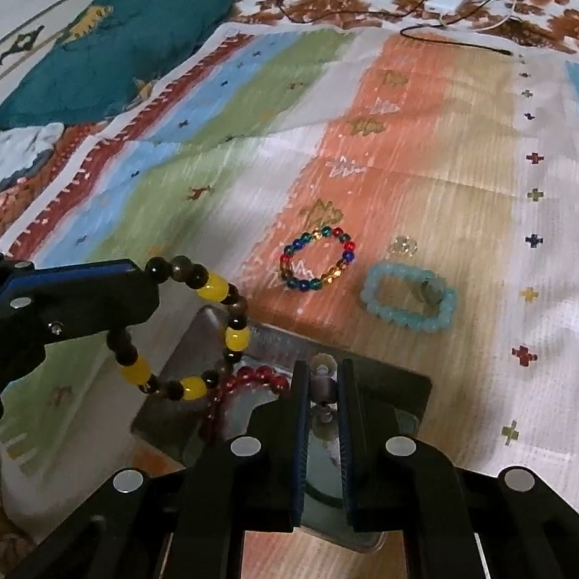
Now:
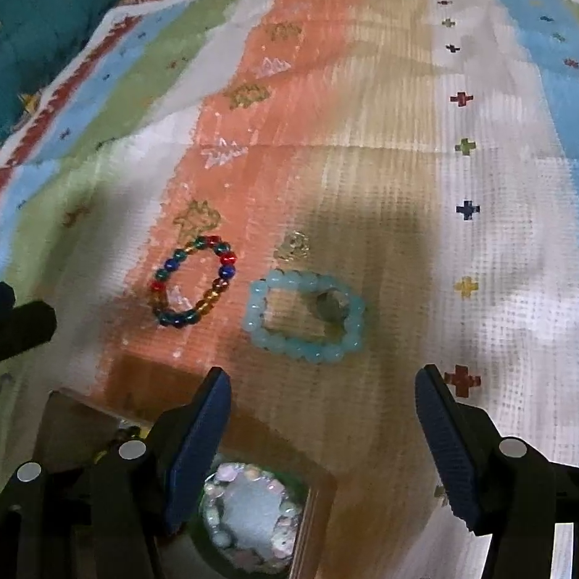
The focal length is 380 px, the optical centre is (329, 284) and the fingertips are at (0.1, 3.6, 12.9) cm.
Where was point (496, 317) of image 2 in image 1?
[550, 317]
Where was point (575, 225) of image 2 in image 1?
out of view
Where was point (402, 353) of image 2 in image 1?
[480, 333]
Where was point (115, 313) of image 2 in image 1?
[242, 273]
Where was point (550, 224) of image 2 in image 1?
out of view
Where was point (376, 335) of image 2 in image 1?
[462, 317]
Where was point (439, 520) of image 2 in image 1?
[502, 457]
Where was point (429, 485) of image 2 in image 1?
[495, 432]
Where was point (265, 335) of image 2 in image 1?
[378, 306]
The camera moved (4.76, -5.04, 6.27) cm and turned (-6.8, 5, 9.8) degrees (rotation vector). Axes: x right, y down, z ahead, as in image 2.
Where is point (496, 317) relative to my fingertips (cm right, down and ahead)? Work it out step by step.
Same point in image 1: (550, 317)
Lens distortion: significant, but it mostly cancels in the depth
Corrected for the turn = (550, 317) rotated by (6.8, -5, -9.8) degrees = (507, 238)
Disparity in y = 238 - 317 = -79 px
Pixels from centre = 238 - 284 = -46 px
Depth = (focal length × move down - pixels from centre × move ahead) / disparity = (380 × (-5.04) - (-46) × 6.27) / (-79) = (-1915.2 - (-288.42)) / (-79) = -1626.78 / (-79) = 20.6 cm
Right of the camera ≈ 9.8 cm
Down from the camera ≈ 1.9 cm
From the fingertips = (right, down, depth) - fingertips = (9.8, 1.9, 20.6) - (0.1, 3.6, 12.9) = (9.7, -1.7, 7.7) cm
Between the fingers? no
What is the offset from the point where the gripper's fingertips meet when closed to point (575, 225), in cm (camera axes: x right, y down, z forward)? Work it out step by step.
Same point in image 1: out of view, so can't triangulate
Estimated depth ≈ 21.4 cm
Right of the camera ≈ 16.5 cm
Down from the camera ≈ -4.0 cm
From the fingertips = (right, down, depth) - fingertips = (16.5, -4.0, 21.4) - (0.1, 3.6, 12.9) = (16.4, -7.6, 8.5) cm
Between the fingers? no
